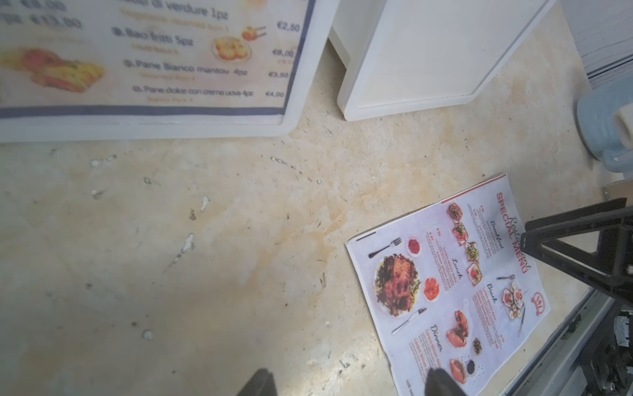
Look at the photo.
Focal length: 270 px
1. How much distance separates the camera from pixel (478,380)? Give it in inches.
7.3in
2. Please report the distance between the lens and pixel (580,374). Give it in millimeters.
234mm
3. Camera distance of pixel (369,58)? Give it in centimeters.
15.9cm
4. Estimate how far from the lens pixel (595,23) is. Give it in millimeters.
467mm
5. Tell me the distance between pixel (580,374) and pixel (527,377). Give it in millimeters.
87mm
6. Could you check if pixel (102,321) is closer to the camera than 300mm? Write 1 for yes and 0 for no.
1
